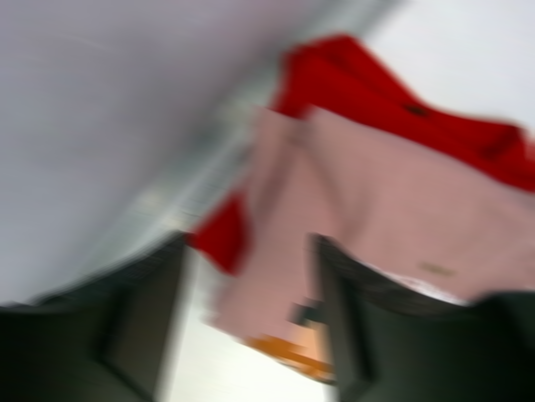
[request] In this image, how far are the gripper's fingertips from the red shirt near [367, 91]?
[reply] 18.1 cm
